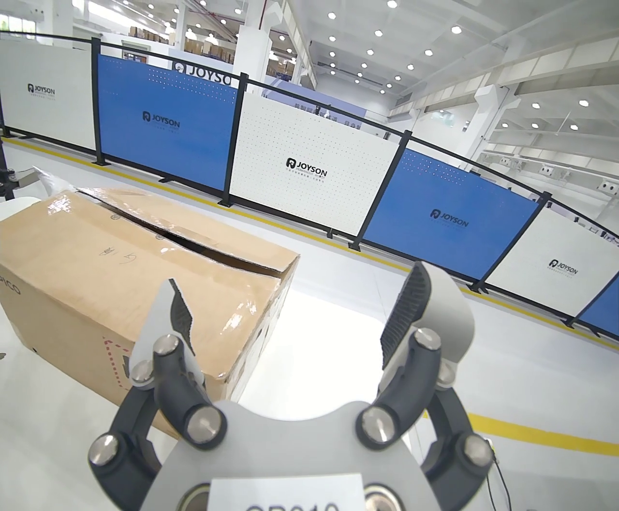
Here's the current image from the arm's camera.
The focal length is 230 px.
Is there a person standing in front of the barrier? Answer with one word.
No
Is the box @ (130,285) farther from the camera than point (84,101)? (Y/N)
N
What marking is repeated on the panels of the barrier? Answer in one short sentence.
The panels carry the word JOYSON next to a small logo.
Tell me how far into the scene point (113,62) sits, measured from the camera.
1.92 m
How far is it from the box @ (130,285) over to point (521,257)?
3.25 m
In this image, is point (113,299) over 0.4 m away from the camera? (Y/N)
N
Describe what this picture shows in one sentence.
An open two-fingered gripper is seen near a brown cardboard box in a bright industrial hall, with a row of blue and white panels behind it.
